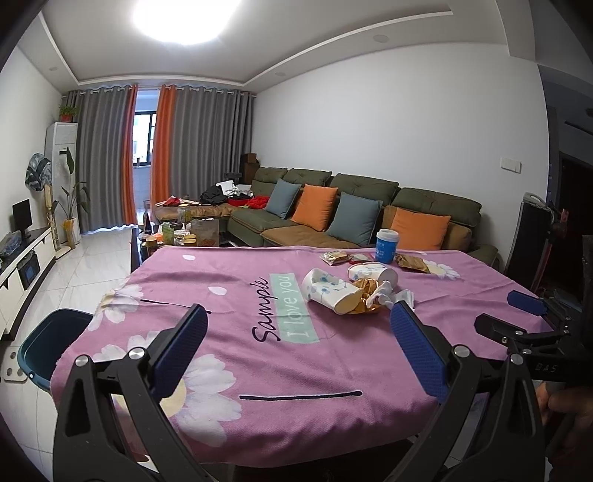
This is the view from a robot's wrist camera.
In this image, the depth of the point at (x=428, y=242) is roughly 1.18 m.
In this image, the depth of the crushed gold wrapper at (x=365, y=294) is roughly 0.33 m.
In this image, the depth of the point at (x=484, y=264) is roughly 0.52 m.
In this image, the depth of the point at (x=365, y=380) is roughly 0.19 m.
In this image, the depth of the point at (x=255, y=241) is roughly 1.98 m.
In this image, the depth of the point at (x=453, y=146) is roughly 1.30 m.
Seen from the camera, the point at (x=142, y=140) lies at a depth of 2.60 m.
